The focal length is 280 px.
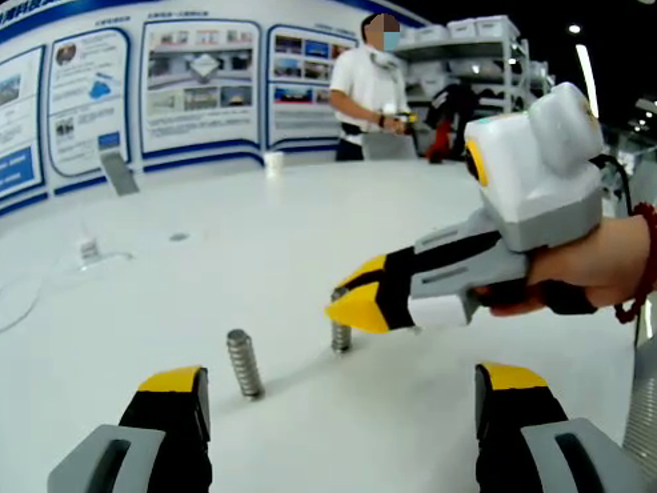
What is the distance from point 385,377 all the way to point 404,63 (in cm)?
335.4

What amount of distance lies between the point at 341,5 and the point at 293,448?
10.271 feet

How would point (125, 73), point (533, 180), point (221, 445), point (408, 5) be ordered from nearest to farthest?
point (533, 180) → point (221, 445) → point (125, 73) → point (408, 5)

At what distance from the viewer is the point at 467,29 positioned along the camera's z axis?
1.71 metres

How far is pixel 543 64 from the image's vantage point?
6.765ft

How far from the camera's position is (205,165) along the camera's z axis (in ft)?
6.55

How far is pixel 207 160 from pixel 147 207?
152.9 cm

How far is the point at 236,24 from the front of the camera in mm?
1634

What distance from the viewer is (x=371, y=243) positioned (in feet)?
1.38

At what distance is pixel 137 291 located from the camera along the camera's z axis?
0.946 ft

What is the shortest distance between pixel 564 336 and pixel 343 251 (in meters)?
0.30

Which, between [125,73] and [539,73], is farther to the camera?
[539,73]

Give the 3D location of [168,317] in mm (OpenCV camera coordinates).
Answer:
(-163, 74, 249)

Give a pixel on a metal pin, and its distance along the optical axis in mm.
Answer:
[244, 361], 159 mm

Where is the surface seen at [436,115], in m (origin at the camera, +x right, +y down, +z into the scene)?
(0.925, -1.124, 2.115)

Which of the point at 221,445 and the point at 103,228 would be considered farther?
the point at 103,228

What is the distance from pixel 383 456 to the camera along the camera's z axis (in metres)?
0.13

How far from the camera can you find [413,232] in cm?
46.1
